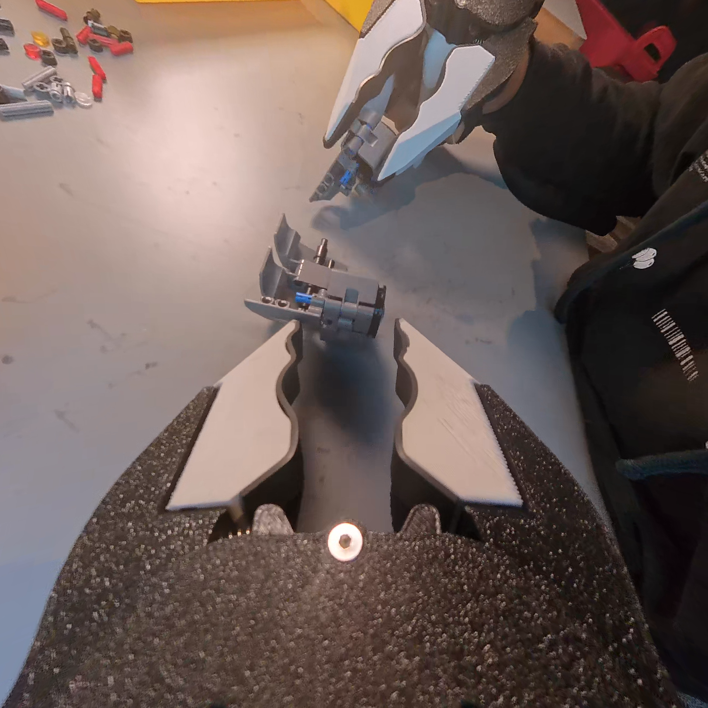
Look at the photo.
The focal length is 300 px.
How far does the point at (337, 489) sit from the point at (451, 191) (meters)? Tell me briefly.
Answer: Between the point at (451, 191) and the point at (337, 489), the distance is 0.289 meters.
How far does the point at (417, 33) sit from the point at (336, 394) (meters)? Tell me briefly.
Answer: Between the point at (336, 394) and the point at (417, 33), the distance is 0.229 meters.
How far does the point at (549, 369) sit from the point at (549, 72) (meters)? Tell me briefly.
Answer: Between the point at (549, 72) and the point at (549, 369), the distance is 0.260 meters.
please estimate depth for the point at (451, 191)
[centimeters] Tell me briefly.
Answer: The point at (451, 191) appears at a camera distance of 29.2 centimeters.
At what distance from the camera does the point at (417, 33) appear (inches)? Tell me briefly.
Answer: The range from the camera to the point at (417, 33) is 7.3 inches.
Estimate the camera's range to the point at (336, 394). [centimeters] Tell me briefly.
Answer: Relative to the camera, the point at (336, 394) sits at a depth of 17.1 centimeters.
